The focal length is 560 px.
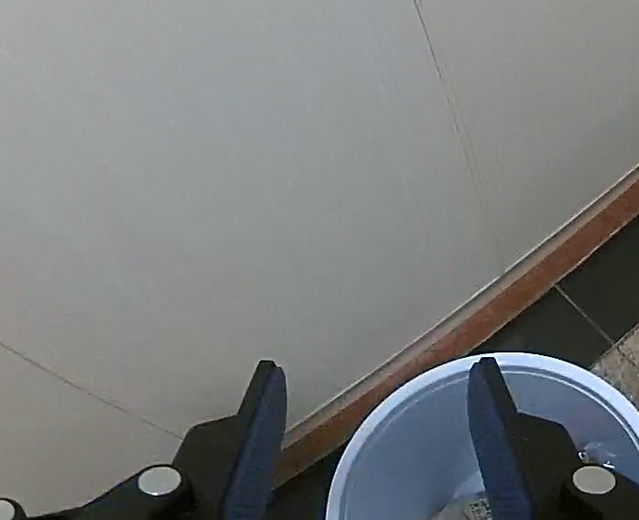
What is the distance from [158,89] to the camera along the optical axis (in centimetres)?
31.2

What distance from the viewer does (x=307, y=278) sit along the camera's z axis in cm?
48.4

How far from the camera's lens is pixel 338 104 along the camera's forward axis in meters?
0.38

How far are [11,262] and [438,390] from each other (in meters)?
0.32

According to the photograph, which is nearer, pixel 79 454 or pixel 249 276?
pixel 249 276

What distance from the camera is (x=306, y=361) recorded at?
0.57 metres

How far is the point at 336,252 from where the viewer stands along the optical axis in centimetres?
47.8

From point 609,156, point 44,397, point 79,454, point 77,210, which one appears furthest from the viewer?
point 609,156

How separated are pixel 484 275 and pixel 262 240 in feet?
0.98

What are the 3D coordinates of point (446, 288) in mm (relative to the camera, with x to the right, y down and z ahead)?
(136, 31, 598)

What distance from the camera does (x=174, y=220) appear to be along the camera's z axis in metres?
0.38

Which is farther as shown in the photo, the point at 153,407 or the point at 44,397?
the point at 153,407

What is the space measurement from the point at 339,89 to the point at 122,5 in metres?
0.16

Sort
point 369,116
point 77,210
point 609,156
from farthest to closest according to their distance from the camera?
point 609,156, point 369,116, point 77,210

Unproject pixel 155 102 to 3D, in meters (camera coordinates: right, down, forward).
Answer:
(-0.099, -0.092, 0.317)

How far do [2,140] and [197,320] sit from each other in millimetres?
225

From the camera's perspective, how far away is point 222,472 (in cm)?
8.7

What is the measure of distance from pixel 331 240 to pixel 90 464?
1.132 ft

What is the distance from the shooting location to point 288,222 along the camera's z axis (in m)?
0.43

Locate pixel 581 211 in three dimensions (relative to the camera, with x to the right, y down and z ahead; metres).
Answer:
(0.318, -0.057, 0.635)

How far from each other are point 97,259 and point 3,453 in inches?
10.00

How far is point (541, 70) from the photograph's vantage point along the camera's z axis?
1.441ft
